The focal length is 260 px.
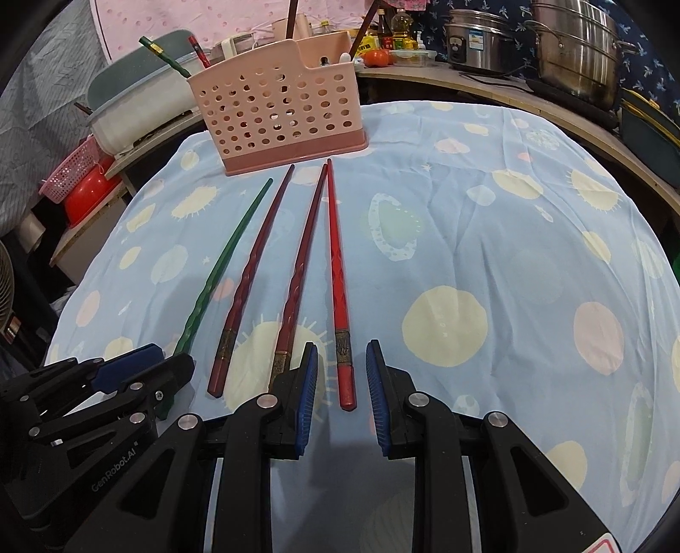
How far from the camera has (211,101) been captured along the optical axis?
214 mm

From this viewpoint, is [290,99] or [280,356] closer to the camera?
[280,356]

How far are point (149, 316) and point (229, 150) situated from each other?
0.216 metres

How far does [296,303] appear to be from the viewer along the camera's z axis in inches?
5.93

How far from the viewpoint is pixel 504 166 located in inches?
8.10

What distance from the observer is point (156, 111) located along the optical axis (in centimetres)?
46.1

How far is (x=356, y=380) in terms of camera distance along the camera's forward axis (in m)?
0.119

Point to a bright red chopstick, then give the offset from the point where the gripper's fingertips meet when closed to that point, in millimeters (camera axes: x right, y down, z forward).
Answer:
[335,263], offset (-5, -50, 34)

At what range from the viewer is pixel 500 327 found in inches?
4.71

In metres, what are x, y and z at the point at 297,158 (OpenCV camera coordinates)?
(-0.051, -0.145, 0.273)

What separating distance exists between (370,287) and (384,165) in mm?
145

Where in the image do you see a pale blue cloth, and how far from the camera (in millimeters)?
[488, 238], 156 millimeters

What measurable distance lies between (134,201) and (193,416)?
438 millimetres

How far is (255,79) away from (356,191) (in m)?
0.166

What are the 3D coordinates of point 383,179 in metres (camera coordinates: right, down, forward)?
(0.036, -0.094, 0.218)

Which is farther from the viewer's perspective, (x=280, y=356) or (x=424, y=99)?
(x=424, y=99)

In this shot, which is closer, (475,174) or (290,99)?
(475,174)

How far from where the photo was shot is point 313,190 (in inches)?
8.87

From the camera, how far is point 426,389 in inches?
4.35
